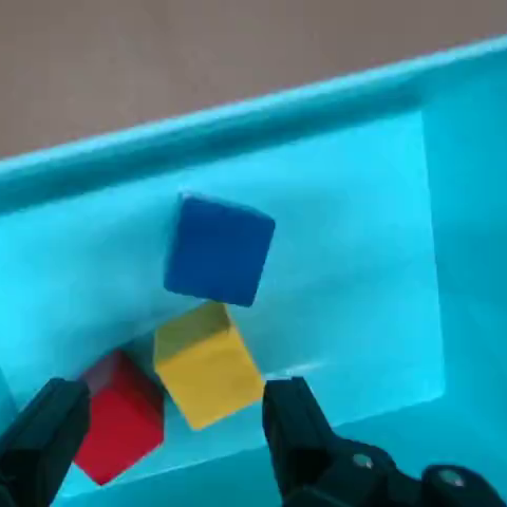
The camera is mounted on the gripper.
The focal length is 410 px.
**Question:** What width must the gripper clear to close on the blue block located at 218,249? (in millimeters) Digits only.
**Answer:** 49

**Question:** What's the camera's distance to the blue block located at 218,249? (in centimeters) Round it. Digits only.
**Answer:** 21

